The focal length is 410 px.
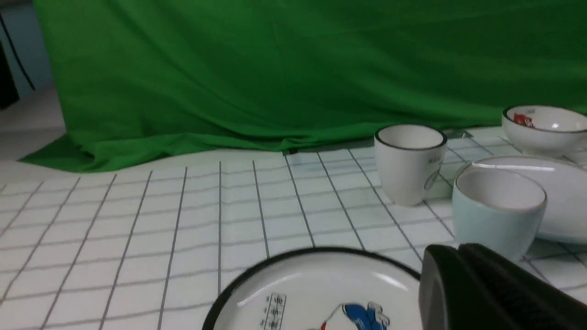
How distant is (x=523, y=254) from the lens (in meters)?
0.361

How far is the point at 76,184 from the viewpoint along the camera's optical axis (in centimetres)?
55.2

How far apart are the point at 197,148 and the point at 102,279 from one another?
0.286 meters

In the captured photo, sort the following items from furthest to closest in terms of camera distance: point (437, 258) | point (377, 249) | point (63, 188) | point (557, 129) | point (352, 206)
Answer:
point (557, 129)
point (63, 188)
point (352, 206)
point (377, 249)
point (437, 258)

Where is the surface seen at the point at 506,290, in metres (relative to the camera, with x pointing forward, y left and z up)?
(0.093, -0.047, -0.027)

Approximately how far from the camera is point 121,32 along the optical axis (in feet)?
1.867

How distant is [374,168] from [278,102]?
0.592ft

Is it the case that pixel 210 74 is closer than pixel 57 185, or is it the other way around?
pixel 57 185

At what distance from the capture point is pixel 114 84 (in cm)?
59.5

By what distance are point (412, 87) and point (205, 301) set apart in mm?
458

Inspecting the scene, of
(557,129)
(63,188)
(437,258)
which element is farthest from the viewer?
(557,129)

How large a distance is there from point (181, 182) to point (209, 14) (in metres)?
0.233

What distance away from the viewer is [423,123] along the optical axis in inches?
26.35

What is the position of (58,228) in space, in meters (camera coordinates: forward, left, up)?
(0.460, 0.261, -0.065)

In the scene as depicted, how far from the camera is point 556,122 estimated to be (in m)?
0.600

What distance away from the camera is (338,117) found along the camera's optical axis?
65.3cm

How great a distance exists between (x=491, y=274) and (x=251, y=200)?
415 millimetres

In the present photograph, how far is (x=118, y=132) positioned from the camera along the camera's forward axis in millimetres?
619

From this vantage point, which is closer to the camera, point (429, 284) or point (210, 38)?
point (429, 284)

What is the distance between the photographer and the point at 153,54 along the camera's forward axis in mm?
587

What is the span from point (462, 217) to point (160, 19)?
0.459 metres

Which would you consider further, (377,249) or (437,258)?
(377,249)

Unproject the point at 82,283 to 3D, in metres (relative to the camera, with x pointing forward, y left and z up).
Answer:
(0.379, 0.193, -0.103)
